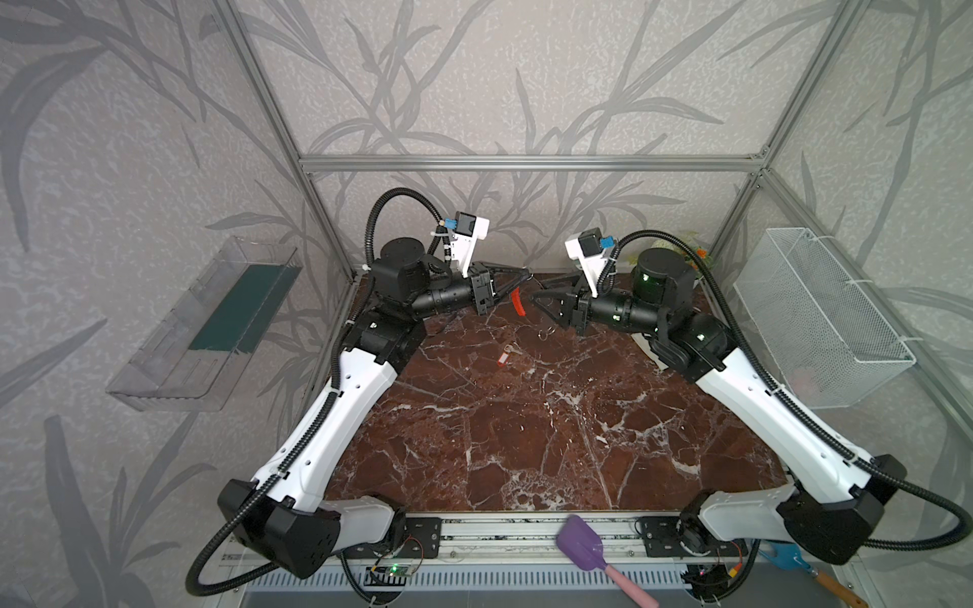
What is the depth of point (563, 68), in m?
0.829
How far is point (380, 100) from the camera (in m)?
0.871
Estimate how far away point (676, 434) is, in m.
0.895
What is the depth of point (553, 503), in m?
0.798
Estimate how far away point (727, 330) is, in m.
0.484
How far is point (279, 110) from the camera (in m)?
0.866
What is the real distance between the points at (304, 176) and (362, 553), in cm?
89.3
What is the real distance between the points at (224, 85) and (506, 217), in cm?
69.6
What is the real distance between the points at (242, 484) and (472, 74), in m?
0.851
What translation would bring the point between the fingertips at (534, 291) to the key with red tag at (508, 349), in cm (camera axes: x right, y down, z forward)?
-4.6, 14.9, 44.2
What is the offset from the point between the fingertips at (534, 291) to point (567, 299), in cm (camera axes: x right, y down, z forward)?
4.4, 1.5, -6.4
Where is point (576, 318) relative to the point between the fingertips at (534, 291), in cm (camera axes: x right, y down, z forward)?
5.6, 4.3, -7.0
